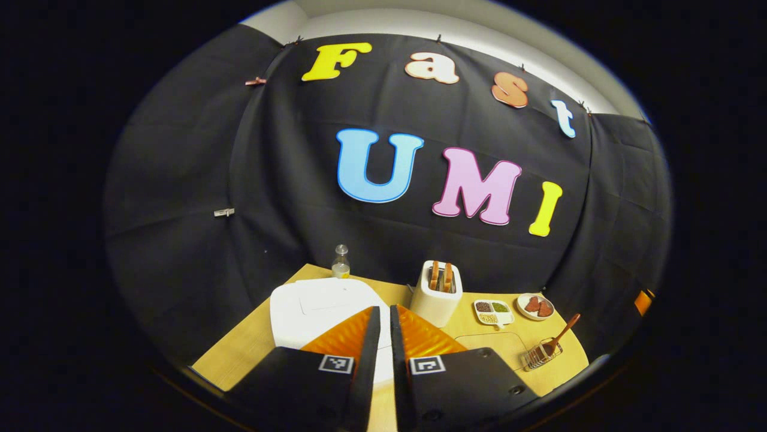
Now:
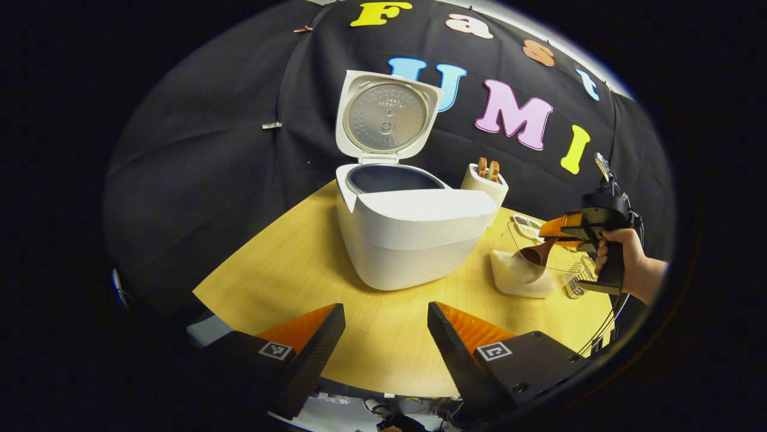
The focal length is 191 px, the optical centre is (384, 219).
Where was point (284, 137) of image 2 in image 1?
[238, 225]
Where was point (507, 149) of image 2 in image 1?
[469, 232]
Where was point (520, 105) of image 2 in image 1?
[483, 176]
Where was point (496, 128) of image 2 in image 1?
[456, 211]
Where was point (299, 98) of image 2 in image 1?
[250, 180]
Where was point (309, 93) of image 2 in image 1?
[259, 176]
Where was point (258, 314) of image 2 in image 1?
out of view
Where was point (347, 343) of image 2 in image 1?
out of view
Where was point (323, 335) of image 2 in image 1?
on the gripper
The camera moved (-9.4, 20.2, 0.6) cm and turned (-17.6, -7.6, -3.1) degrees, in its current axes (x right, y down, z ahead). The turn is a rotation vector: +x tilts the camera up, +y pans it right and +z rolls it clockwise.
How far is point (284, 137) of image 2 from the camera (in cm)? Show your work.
In image 1: (238, 225)
Lens distortion: too large to triangulate
Estimated depth ≈ 72.3 cm
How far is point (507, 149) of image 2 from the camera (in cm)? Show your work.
In image 1: (469, 232)
Lens distortion: too large to triangulate
Estimated depth ≈ 63.9 cm
